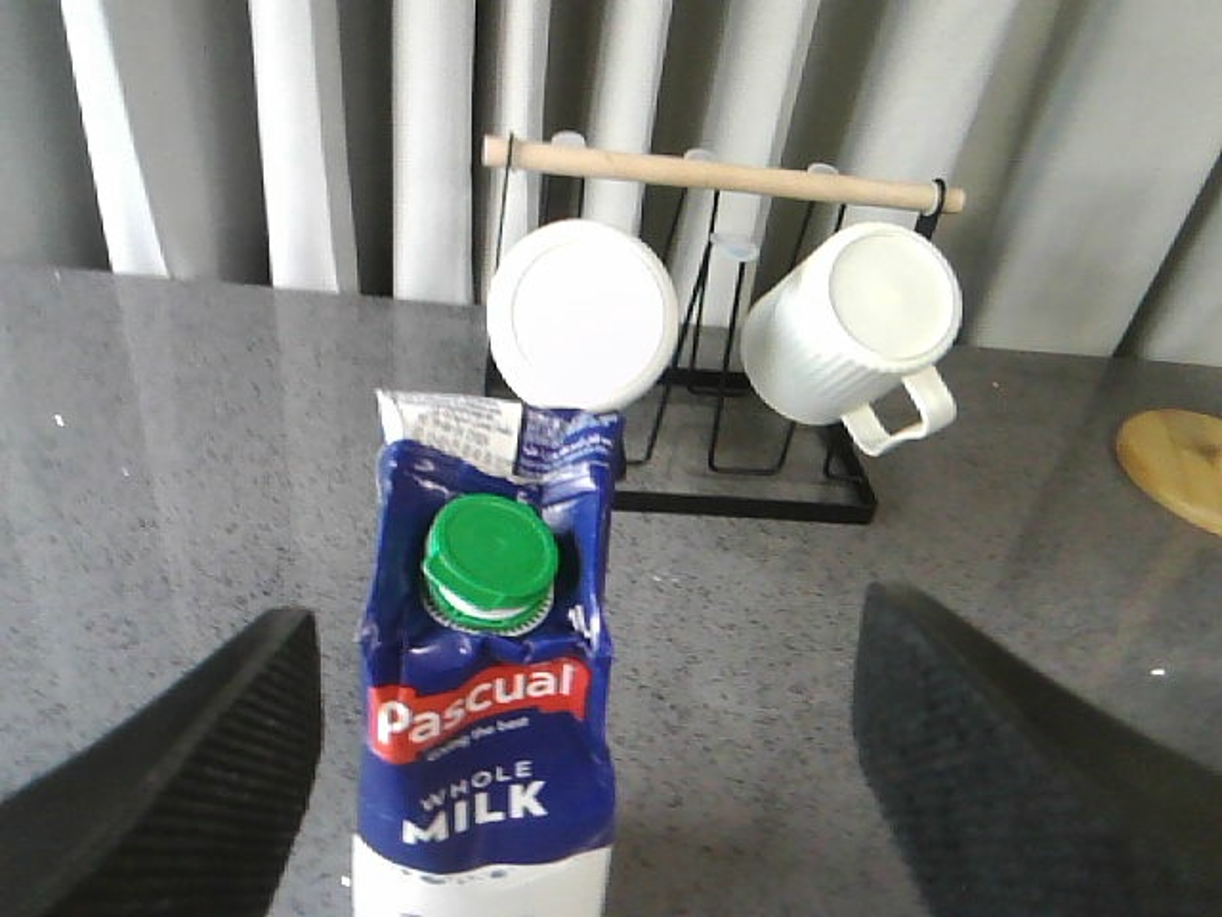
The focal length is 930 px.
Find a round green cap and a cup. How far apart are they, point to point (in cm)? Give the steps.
Round green cap: pixel (489, 564), depth ≈ 21.1 cm
Cup: pixel (860, 323), depth ≈ 43.4 cm
Offset across the image ≈ 16.2 cm
Depth offset = 43.4 − 21.1 = 22.3 cm
Distance = √(offset across the image² + depth offset²) = √(16.2² + 22.3²) = 27.6 cm
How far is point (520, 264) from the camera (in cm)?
41.4
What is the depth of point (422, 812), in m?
0.223
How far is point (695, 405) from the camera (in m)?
0.600
